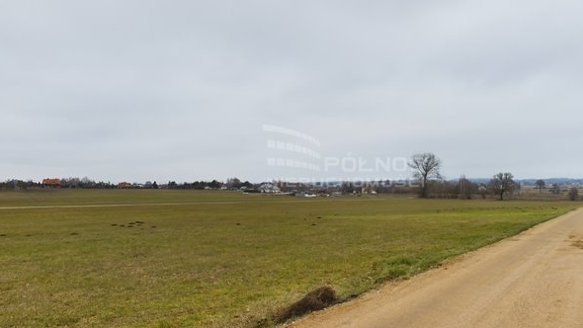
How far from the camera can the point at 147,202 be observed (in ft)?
266

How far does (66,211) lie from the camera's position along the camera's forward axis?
50.0m

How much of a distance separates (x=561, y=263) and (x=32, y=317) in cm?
1100

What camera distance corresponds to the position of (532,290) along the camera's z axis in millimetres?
7348

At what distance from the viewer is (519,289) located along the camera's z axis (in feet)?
24.5

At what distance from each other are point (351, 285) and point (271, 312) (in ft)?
8.01

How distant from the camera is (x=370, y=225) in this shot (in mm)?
28142

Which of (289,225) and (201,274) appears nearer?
(201,274)

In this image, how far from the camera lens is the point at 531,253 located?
12041 mm

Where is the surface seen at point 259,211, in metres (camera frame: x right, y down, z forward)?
(-3.03, 4.98, 47.25)

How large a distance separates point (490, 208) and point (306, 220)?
2845 centimetres

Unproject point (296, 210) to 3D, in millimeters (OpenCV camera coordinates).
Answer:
(858, 5161, 49514)

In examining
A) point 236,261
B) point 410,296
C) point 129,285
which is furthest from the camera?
point 236,261

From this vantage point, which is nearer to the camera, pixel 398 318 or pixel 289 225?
pixel 398 318

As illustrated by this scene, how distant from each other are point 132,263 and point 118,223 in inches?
763

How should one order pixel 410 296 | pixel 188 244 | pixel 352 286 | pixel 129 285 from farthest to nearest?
pixel 188 244 > pixel 129 285 > pixel 352 286 > pixel 410 296

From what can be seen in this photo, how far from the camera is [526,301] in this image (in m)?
6.63

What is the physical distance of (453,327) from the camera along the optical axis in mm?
5528

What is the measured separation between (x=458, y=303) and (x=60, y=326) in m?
6.24

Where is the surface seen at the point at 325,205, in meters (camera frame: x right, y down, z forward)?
(5.37, 6.12, 66.61)

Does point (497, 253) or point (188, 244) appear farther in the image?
point (188, 244)

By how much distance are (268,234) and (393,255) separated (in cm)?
1049

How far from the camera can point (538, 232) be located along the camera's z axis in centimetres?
1841
